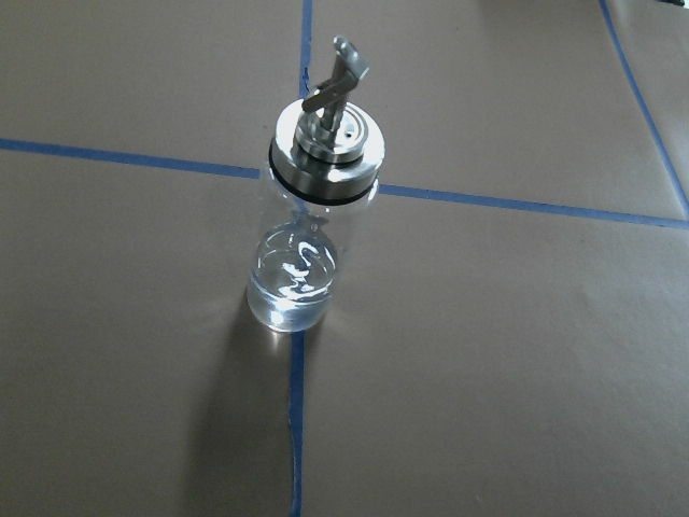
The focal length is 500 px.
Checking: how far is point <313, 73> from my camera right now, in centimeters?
48.1 centimeters.

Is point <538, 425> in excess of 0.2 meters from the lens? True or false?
True.

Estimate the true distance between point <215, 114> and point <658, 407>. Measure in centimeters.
43.5 centimeters.

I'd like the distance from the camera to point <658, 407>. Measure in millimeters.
393 millimeters.

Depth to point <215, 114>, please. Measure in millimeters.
429 millimeters.

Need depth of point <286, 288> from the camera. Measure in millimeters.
301 millimeters.

